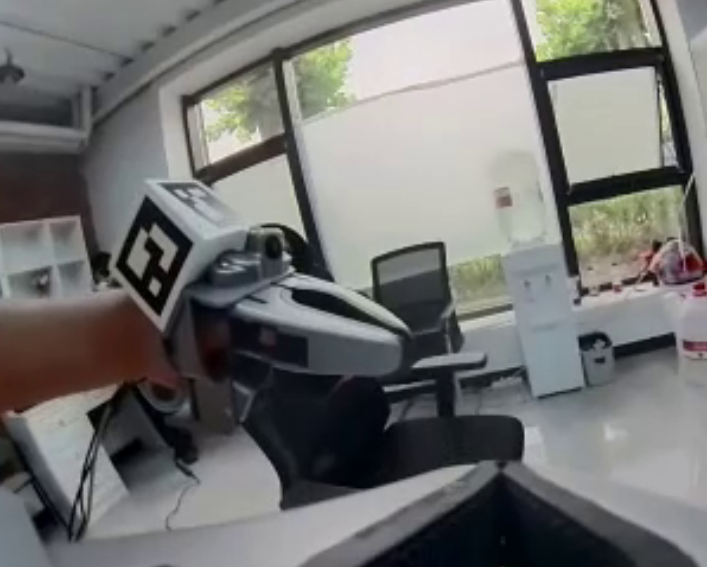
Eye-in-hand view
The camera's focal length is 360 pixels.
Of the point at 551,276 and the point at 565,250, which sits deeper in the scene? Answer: the point at 565,250
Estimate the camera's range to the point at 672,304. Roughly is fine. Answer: 130 centimeters
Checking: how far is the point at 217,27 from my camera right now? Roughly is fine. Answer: 237 centimeters
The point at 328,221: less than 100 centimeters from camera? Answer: no
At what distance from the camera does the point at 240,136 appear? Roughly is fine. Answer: 294 centimeters
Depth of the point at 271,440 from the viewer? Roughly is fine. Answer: 86 centimeters
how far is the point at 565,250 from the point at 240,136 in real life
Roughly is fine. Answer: 264 centimeters
